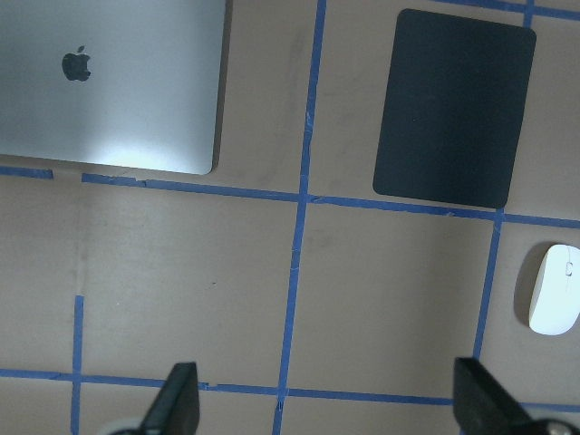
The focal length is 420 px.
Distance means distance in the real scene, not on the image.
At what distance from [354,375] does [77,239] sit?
1.201 feet

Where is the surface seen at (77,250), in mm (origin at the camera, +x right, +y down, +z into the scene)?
(-249, 41, 477)

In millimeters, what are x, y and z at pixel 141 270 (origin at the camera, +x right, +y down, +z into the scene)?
(-178, 65, 485)

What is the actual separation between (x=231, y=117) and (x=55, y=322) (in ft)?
1.029

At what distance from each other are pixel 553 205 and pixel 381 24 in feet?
0.974

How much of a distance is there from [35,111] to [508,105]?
0.530 meters

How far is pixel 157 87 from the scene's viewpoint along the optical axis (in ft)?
1.497

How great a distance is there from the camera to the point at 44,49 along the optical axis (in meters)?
0.444

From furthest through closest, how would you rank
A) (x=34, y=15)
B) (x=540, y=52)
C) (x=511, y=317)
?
1. (x=511, y=317)
2. (x=540, y=52)
3. (x=34, y=15)

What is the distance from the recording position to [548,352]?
0.530 meters

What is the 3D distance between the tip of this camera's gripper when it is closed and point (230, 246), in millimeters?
341

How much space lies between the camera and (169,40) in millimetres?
451

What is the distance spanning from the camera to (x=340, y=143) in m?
0.481

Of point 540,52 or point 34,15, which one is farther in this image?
point 540,52

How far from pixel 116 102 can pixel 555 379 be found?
630mm

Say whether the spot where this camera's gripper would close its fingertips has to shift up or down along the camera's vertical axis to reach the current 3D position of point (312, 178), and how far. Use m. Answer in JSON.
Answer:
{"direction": "up", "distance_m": 0.102}

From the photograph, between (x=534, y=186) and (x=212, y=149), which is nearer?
(x=212, y=149)

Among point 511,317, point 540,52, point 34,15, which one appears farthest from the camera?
point 511,317

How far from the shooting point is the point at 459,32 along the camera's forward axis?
1.551 feet

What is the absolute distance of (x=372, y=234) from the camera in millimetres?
497

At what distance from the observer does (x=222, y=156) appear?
47.5 centimetres

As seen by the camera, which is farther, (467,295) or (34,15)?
(467,295)

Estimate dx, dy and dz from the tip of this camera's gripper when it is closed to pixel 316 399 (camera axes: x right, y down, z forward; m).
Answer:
(0.015, 0.169, 0.359)

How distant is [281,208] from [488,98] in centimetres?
27.2

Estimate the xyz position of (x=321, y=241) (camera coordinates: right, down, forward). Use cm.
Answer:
(3.0, 3.2, 49.4)

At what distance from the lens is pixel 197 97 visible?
0.461 metres

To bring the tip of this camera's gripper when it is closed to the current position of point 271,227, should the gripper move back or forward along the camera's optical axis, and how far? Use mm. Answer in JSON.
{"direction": "forward", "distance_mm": 329}
